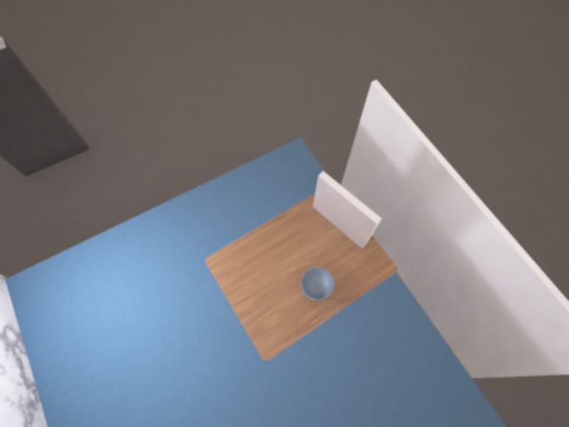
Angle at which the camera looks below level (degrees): 66 deg
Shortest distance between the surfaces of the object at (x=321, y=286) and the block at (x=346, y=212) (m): 0.136 m
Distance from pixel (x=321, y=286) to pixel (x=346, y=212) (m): 0.229 m
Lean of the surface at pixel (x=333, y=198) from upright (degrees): 0 deg
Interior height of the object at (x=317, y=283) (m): 0.035 m
